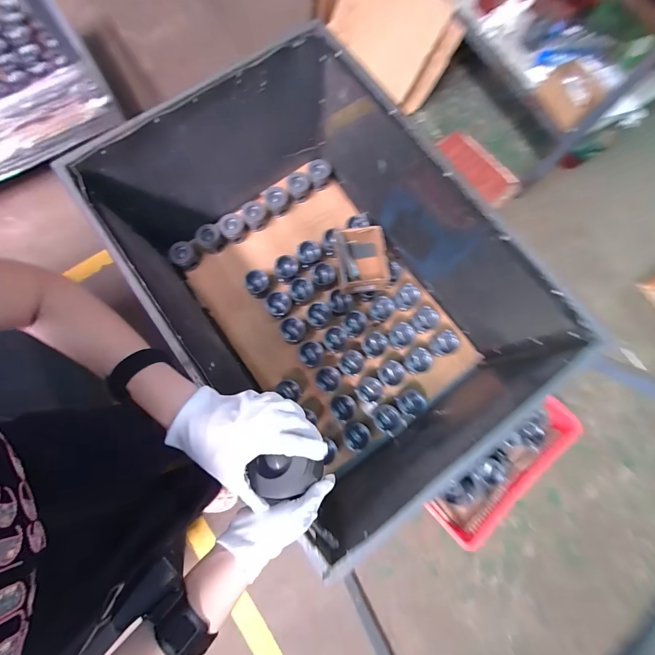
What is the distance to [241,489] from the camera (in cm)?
35.8

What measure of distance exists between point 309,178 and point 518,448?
4.183ft

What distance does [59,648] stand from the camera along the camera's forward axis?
38.6 cm

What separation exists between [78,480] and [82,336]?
25.7 centimetres

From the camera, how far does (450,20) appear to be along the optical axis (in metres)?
1.293

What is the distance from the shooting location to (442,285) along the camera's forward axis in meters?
1.207

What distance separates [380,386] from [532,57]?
1.366 m

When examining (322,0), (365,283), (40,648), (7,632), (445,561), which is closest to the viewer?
(7,632)

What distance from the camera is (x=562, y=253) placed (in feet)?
4.806

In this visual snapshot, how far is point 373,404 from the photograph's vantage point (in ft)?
3.499

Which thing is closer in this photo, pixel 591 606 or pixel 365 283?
pixel 365 283

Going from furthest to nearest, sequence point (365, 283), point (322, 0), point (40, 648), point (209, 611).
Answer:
point (322, 0) → point (365, 283) → point (40, 648) → point (209, 611)

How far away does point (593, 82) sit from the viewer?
1.114 m

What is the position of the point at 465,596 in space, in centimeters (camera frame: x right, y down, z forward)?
(47.9, 93.7, 112.5)

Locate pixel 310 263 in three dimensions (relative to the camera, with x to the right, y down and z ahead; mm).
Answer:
(-60, -228, 1154)

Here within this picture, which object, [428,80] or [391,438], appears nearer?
[391,438]

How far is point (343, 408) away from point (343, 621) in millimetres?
740

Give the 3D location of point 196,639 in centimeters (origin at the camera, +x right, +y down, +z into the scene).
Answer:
(-12.4, 29.6, 30.6)

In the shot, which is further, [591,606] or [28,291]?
[591,606]

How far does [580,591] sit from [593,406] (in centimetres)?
69.0

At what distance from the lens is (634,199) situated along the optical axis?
1.774 metres

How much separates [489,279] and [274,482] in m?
0.991

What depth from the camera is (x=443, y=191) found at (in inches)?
33.71
